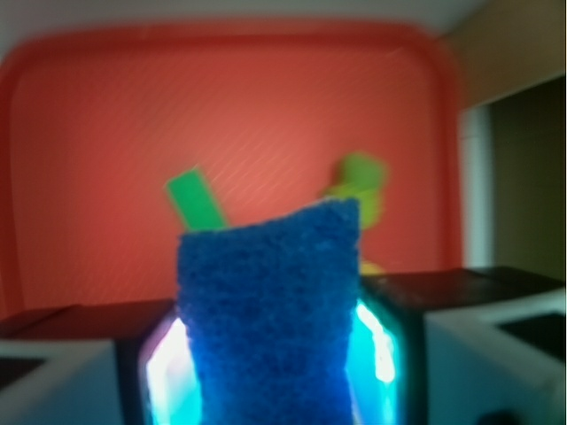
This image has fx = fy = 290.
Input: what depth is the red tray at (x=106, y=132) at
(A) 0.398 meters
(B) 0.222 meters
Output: B
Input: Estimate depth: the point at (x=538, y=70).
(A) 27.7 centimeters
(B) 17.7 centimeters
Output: B
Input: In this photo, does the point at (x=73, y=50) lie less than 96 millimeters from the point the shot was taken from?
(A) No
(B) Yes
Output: A
